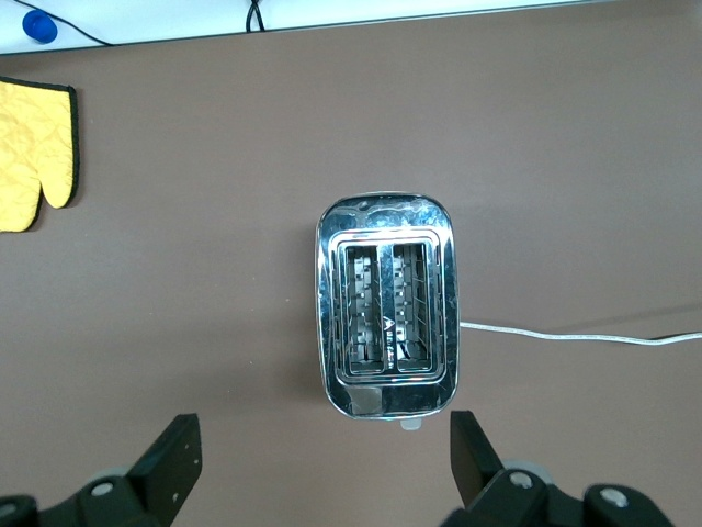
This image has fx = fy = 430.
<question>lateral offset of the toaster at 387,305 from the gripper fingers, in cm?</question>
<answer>Seen from the wrist camera, the toaster at 387,305 is offset from the fingertips by 5.0 cm right.</answer>
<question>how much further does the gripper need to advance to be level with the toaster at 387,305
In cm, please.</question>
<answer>Measured along the approach axis, the fingertips are short of the toaster at 387,305 by 29.5 cm.</answer>
